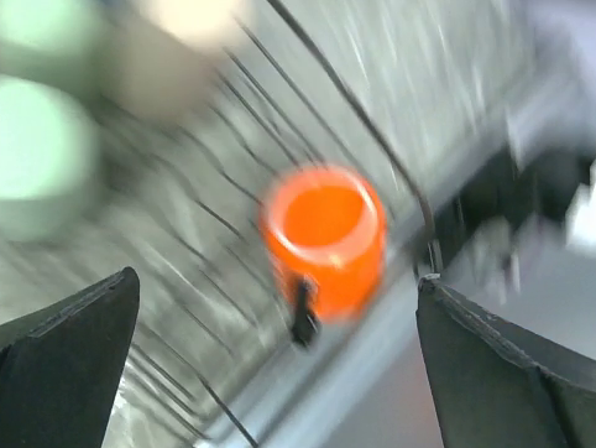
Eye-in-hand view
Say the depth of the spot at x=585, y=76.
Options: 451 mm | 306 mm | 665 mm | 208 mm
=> 665 mm
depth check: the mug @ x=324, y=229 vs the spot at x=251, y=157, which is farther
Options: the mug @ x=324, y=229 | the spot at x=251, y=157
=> the spot at x=251, y=157
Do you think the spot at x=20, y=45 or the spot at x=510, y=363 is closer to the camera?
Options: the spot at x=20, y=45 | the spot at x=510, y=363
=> the spot at x=510, y=363
